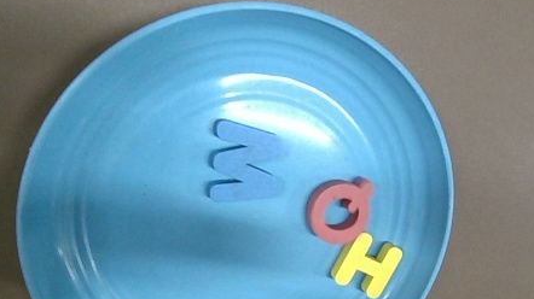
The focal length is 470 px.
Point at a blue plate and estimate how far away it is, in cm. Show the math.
Location: (178, 163)
Opposite edges: (45, 121), (426, 291)
Size in pixels = sqrt((426 - 45)**2 + (291 - 121)**2) = 417 px
Physical size ~ 19.5 cm
Distance = focal length * physical size / size in pixels = 470 * 19.5 / 417 = 22.0 cm
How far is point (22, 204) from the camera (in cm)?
17.9
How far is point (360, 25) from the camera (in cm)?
23.2
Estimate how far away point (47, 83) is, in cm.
19.4
